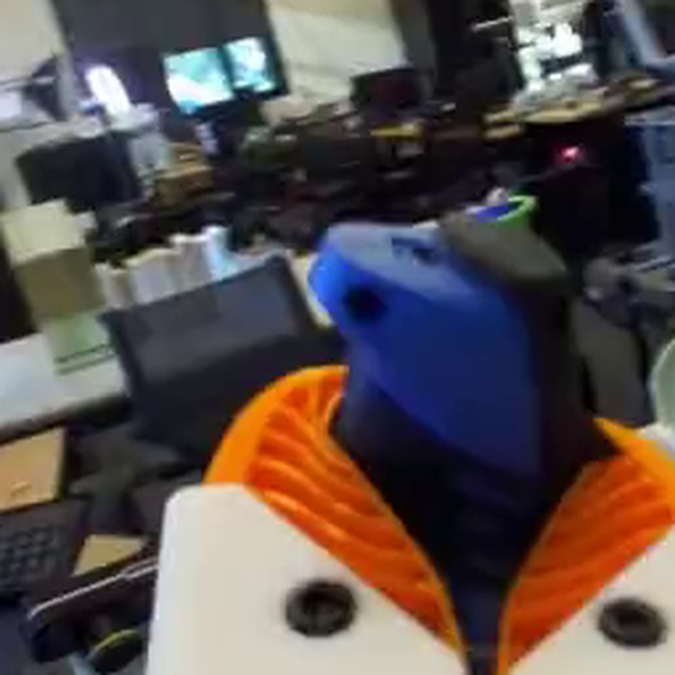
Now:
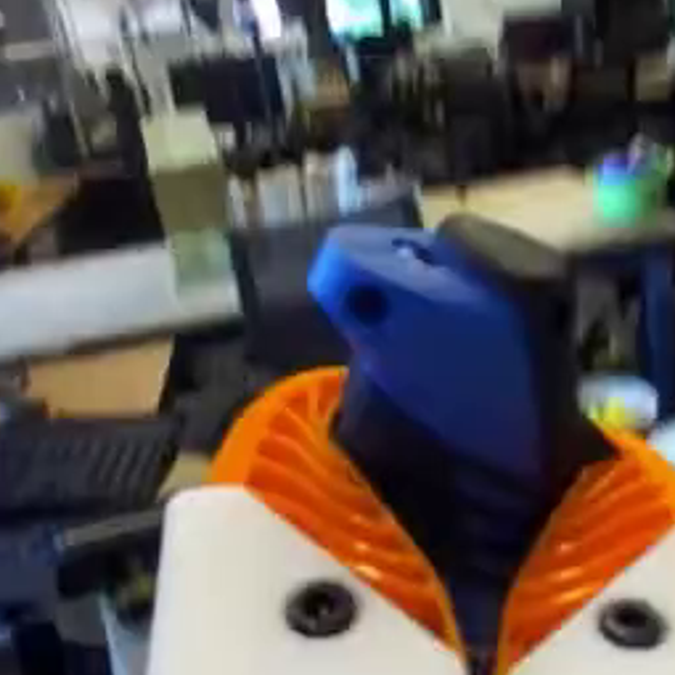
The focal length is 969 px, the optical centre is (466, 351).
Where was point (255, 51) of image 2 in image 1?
[105, 137]
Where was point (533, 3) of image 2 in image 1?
[378, 68]
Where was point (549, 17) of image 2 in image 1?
[395, 79]
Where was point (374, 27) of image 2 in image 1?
[223, 103]
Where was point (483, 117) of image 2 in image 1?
[345, 180]
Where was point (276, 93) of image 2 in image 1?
[132, 176]
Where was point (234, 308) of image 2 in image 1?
[120, 389]
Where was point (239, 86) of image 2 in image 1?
[93, 171]
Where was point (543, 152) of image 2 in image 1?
[409, 206]
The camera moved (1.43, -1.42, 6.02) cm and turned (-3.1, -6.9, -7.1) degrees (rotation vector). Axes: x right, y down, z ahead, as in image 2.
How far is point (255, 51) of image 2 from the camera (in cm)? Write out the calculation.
Match in image 1: (105, 137)
Lens distortion: small
With the camera's turn undone = (105, 137) rotated by (3.1, 6.9, 7.1) degrees = (260, 55)
Disparity in x = 260 - 255 = 5 px, too small to triangulate
Depth by eye ~ 539.9 cm
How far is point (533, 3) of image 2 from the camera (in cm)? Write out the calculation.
Match in image 1: (378, 68)
Lens distortion: small
With the camera's turn undone = (378, 68) rotated by (3.1, 6.9, 7.1) degrees = (534, 9)
Disparity in y = 9 - 3 = 6 px, too small to triangulate
Depth by eye ~ 571.2 cm
